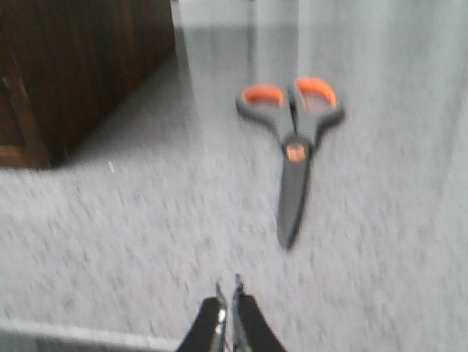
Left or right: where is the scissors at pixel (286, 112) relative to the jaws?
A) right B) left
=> A)
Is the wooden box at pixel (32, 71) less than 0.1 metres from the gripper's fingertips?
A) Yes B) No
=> B)
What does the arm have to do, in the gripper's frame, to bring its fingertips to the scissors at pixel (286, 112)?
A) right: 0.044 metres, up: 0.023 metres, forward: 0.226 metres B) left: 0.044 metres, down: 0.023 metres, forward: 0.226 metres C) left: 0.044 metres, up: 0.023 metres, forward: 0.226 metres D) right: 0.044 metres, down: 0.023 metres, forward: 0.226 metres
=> A)
